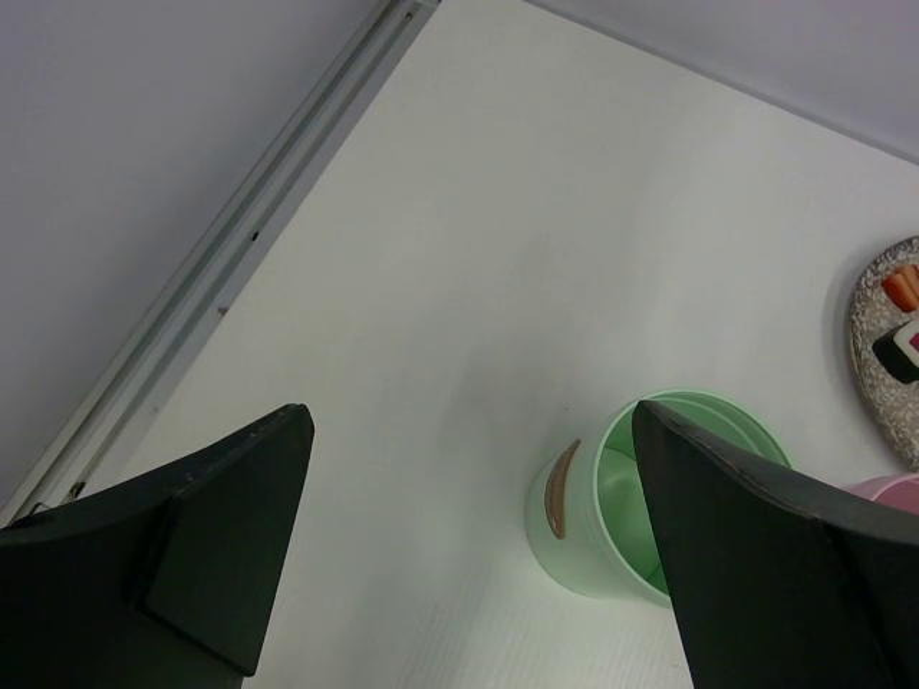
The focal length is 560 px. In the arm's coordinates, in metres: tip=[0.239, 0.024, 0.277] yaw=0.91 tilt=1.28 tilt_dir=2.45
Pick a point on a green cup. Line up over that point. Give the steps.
Green cup: at (589, 524)
Going straight down, the gripper lands at: (426, 521)
Gap right in the picture ≈ 0.072 m
Gap up in the picture ≈ -0.013 m
Picture right, in the arm's axes = (cos(yaw), sin(yaw)) = (cos(0.91), sin(0.91)) = (0.614, 0.790)
Picture up, in the arm's axes = (-sin(yaw), cos(yaw)) = (-0.790, 0.614)
Move = gap right · picture right + gap up · picture up = 0.072 · (0.614, 0.790) + (-0.013) · (-0.790, 0.614) = (0.054, 0.049) m
New position = tip + move = (0.239, 0.024) + (0.054, 0.049) = (0.293, 0.073) m
Length of the move = √(0.054² + 0.049²) = 0.073 m
Lined up to begin with (within 0.02 m)? 0.073 ≥ 0.02, so no
